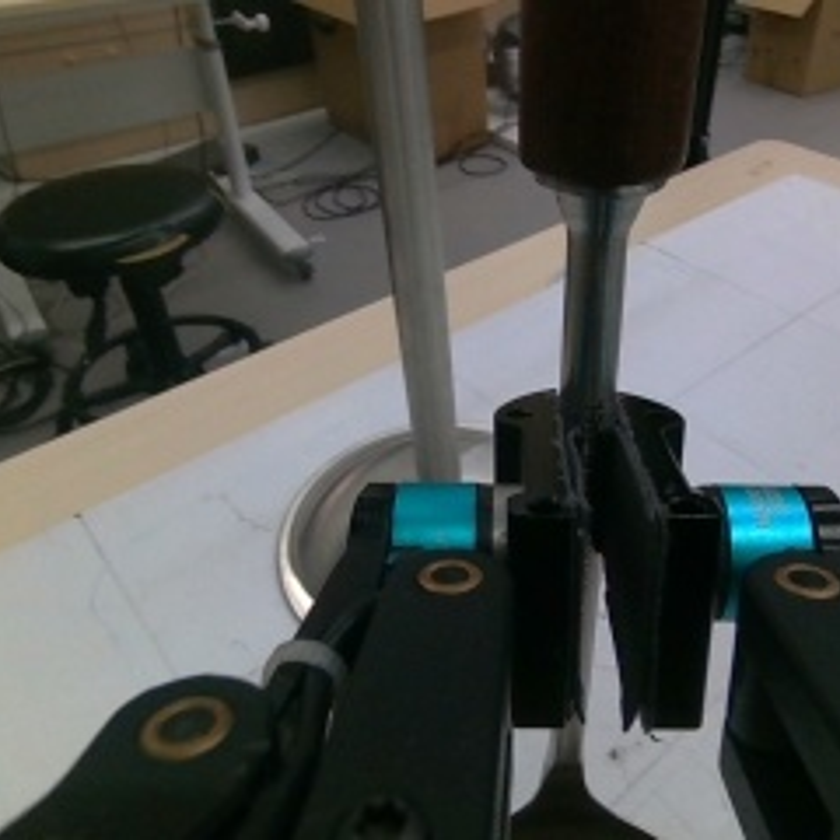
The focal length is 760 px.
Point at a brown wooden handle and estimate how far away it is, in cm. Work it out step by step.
Pixel: (607, 47)
Opposite edges: (524, 91), (692, 95)
Size in pixels = √((692 - 524)² + (95 - 91)²) = 168 px
Physical size ≈ 1.9 cm
Depth = focal length × physical size / size in pixels = 760 × 1.9 / 168 = 8.6 cm
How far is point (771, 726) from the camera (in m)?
0.069
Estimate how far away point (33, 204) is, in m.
1.058
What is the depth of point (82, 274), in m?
0.991
